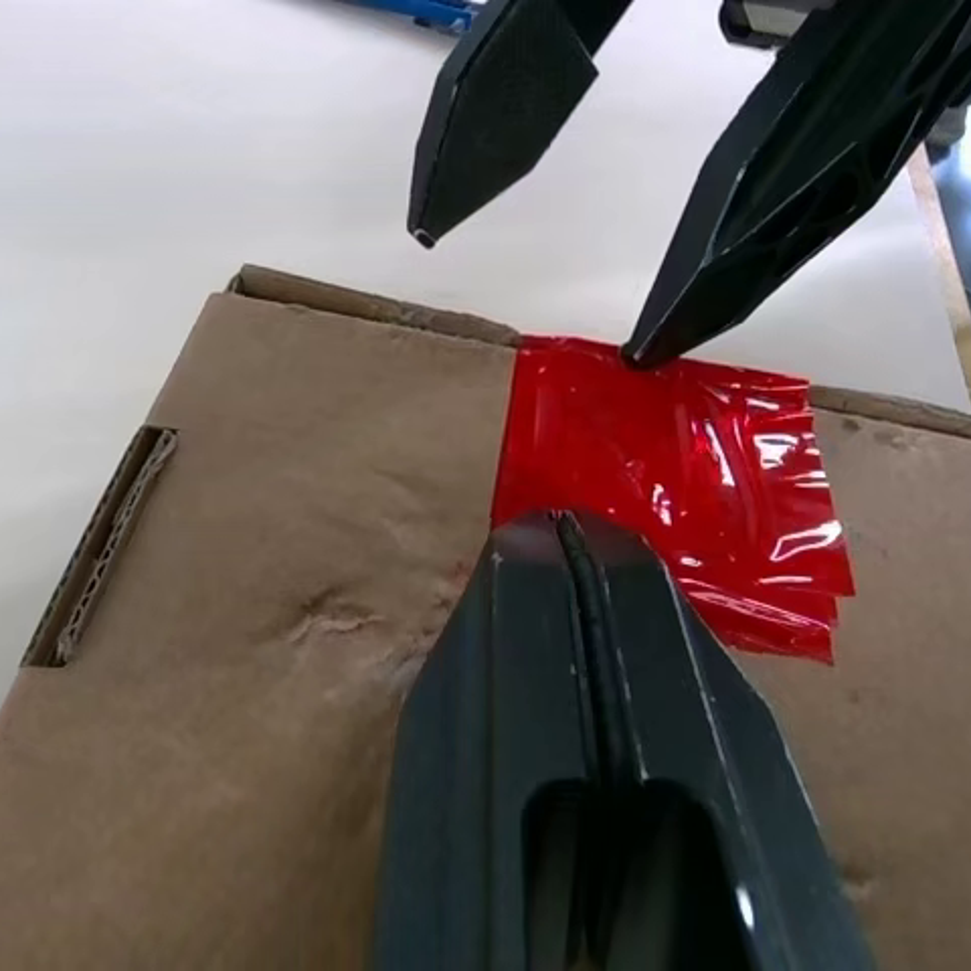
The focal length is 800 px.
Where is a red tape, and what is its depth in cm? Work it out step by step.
Location: (694, 454)
Edges: (499, 464), (840, 526)
Span in pixels = √((840 - 499)² + (526 - 464)²) = 347 px
Real span ≈ 4.9 cm
Distance from the camera = focal length × real span / span in pixels = 800 × 4.9 / 347 = 11.3 cm
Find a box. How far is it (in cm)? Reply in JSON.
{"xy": [168, 808], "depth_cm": 7.8}
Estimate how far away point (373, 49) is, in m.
0.262
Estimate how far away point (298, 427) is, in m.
0.108
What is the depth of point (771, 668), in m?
0.098
